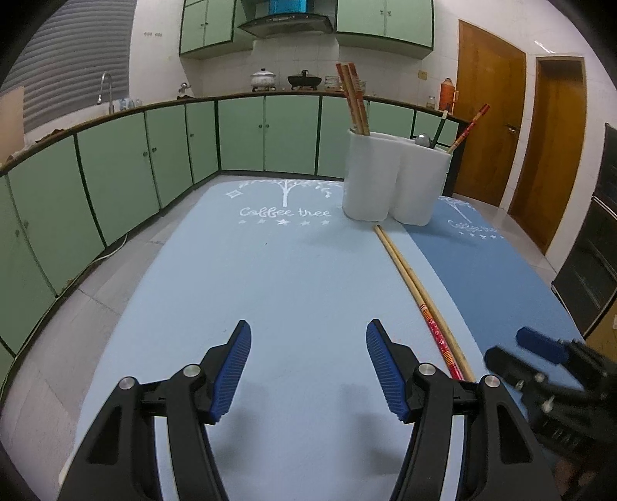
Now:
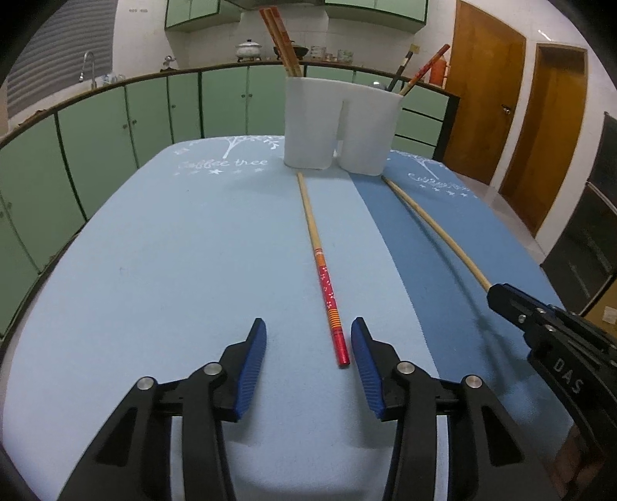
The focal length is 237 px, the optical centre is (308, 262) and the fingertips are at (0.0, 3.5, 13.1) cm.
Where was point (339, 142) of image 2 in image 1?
[395, 196]
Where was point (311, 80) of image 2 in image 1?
[375, 139]
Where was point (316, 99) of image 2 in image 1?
[380, 158]
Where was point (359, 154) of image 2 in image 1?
[412, 207]
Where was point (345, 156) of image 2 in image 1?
[399, 209]
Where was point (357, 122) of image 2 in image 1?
[412, 179]
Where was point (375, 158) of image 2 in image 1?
[425, 211]
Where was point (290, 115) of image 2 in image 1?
[355, 169]
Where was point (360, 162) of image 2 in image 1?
[413, 215]
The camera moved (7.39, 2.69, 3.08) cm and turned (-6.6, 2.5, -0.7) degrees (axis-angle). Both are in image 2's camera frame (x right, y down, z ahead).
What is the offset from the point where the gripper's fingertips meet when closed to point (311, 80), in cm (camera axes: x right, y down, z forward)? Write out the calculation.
Match in image 1: (375, 139)
Lens distortion: too large to triangulate
Depth ≈ 20.7 cm
Right of the camera ≈ 0.3 cm
Down from the camera ≈ -20.3 cm
From the fingertips = (right, down, depth) - fingertips = (0.3, -20.3, 20.7) - (0.0, 3.5, 13.1) = (0.3, -23.8, 7.6) cm
Between the fingers? no
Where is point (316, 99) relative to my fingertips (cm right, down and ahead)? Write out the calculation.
Match in image 1: (380, 158)
Lens distortion: too large to triangulate
Depth ≈ 22.7 cm
Right of the camera ≈ 0.8 cm
Down from the camera ≈ -18.9 cm
From the fingertips = (right, down, depth) - fingertips = (0.8, -18.9, 22.7) - (0.0, 3.5, 13.1) = (0.8, -22.4, 9.6) cm
Between the fingers? no
